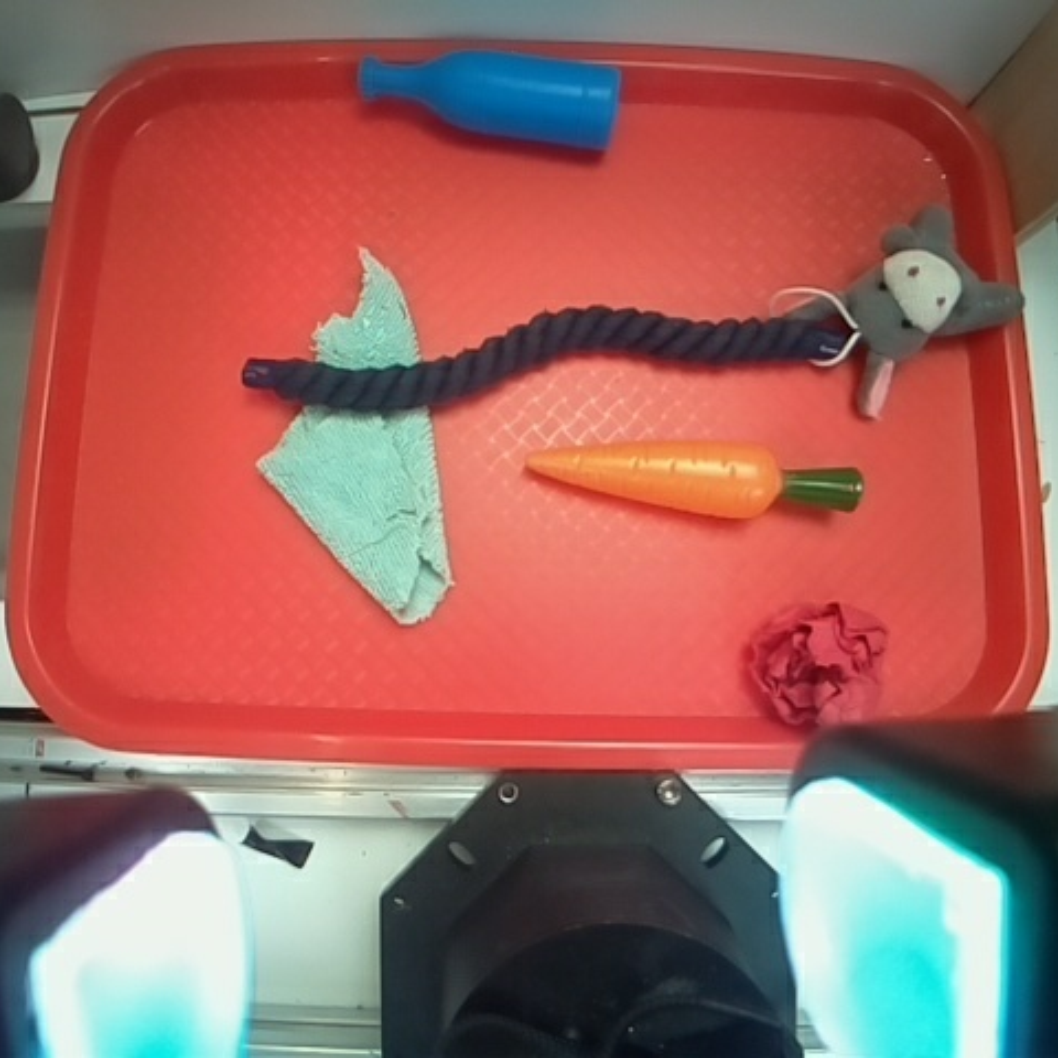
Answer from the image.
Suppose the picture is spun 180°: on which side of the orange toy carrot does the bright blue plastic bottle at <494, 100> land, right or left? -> right
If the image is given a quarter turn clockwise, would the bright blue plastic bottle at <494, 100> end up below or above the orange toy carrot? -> above
